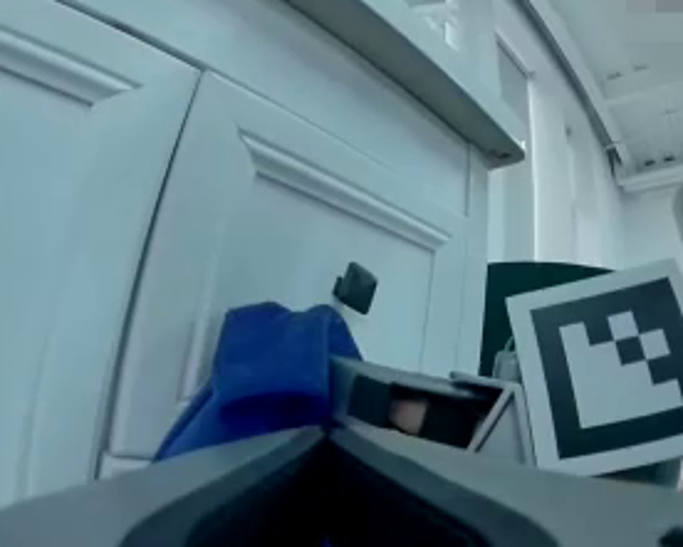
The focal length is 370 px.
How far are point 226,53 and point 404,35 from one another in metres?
0.154

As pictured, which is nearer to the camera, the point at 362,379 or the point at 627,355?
the point at 627,355

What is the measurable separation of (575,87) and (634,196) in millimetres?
1715

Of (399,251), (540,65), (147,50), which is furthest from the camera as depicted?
(540,65)

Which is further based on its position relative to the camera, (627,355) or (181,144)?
(181,144)

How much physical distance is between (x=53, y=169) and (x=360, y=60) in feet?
0.847

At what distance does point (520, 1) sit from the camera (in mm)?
2082

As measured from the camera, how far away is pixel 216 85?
0.209 meters

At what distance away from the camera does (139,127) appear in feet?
0.595

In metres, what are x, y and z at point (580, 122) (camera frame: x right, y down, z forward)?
(2.182, -1.347, 2.938)

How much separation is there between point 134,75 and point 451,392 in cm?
22.8

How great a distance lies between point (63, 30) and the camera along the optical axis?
0.150 metres

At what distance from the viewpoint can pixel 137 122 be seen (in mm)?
180

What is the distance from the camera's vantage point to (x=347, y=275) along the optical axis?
261 mm

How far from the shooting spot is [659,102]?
266.9 centimetres

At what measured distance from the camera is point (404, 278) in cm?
32.4

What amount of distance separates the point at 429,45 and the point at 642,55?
347.6 cm

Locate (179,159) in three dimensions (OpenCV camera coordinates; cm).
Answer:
(-9.1, -6.4, 19.4)

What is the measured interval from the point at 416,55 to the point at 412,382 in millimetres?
282

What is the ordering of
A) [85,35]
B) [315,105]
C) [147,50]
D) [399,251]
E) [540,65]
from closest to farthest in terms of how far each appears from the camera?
[85,35], [147,50], [315,105], [399,251], [540,65]

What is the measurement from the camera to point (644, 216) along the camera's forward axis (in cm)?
346.5

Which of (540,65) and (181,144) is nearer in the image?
(181,144)

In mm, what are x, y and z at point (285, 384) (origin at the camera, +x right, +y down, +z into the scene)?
(-24, 49, 160)
